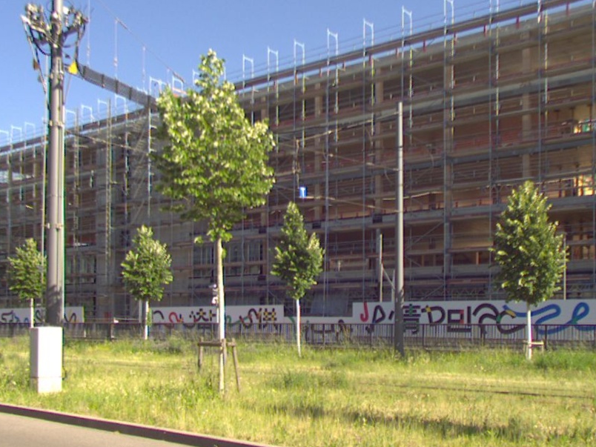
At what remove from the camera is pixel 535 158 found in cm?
4800

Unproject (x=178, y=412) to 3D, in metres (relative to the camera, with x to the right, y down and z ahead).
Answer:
(-1.73, 2.65, 10.46)

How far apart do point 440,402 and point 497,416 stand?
341 centimetres

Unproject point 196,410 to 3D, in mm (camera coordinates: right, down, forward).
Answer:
(-1499, 2694, 10729)

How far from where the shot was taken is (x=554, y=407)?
530 inches

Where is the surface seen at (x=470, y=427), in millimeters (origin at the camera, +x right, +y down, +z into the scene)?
(2237, 2570, 9417)

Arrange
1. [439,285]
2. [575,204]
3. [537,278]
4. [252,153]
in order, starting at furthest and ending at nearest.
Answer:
[439,285]
[575,204]
[537,278]
[252,153]

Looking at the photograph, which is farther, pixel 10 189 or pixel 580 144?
pixel 10 189

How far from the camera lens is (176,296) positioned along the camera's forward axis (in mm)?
65038

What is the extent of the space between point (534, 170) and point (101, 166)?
4089cm

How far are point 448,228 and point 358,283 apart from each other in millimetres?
7798

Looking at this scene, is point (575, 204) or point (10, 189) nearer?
point (575, 204)

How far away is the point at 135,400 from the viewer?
38.3 feet

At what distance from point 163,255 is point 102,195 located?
37188mm

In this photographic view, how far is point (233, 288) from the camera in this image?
60605 mm

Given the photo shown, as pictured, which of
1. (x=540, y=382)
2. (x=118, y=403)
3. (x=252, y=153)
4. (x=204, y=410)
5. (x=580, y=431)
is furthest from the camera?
(x=540, y=382)

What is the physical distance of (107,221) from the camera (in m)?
71.9

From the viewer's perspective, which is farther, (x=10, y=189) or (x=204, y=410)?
(x=10, y=189)

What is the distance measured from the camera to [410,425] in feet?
28.7

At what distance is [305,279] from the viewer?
31314 millimetres

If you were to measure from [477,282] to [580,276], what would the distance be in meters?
6.22

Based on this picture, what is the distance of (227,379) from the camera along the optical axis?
1215 centimetres

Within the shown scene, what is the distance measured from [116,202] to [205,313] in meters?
19.5
